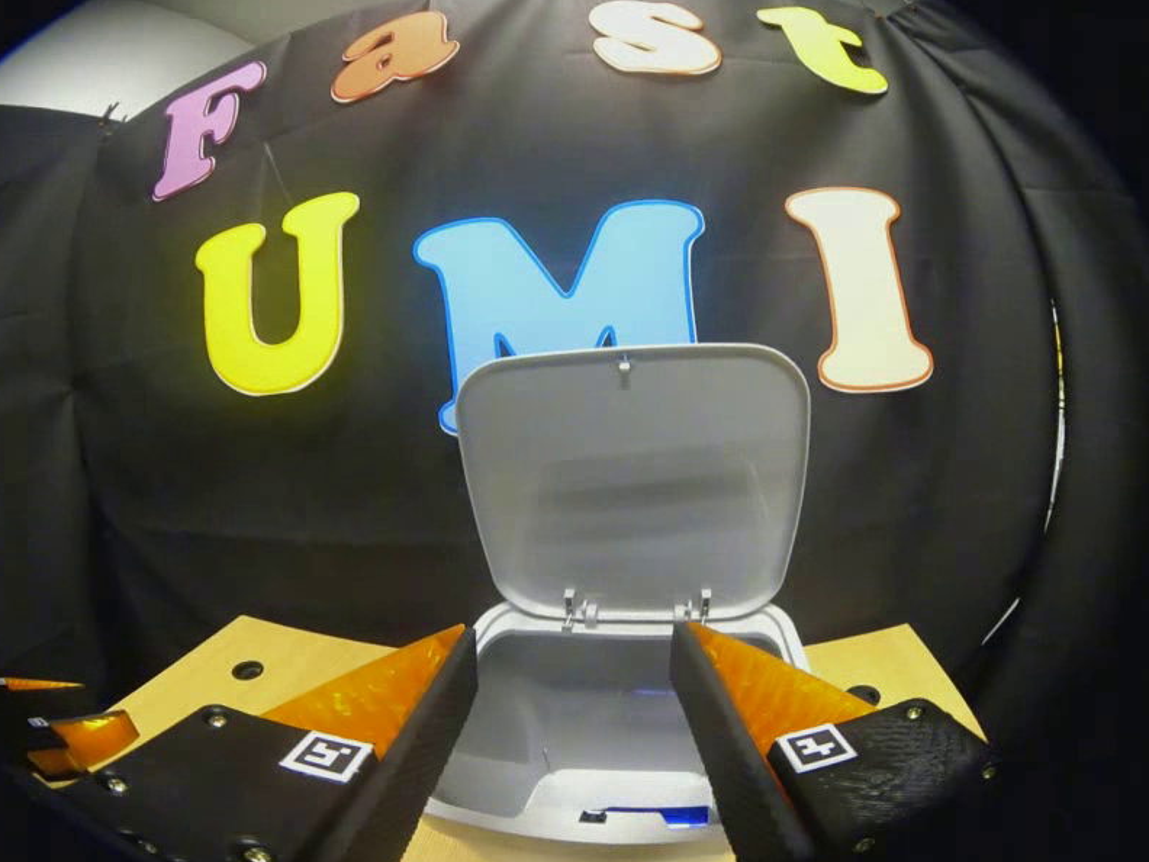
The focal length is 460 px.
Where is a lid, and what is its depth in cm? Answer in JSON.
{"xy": [633, 441], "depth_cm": 25.6}
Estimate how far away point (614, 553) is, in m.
0.287
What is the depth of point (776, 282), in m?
0.500
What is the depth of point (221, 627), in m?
0.599
